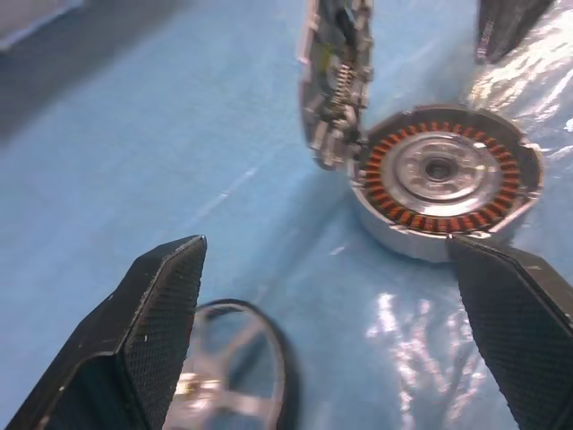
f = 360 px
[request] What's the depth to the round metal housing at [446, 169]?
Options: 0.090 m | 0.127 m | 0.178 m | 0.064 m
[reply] 0.178 m
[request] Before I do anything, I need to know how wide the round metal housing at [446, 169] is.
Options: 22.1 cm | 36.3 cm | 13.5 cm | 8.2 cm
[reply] 8.2 cm
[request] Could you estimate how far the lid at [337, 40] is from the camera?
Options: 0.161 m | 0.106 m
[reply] 0.161 m
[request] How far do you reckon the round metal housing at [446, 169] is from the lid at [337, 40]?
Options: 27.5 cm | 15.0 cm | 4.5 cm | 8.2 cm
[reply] 8.2 cm
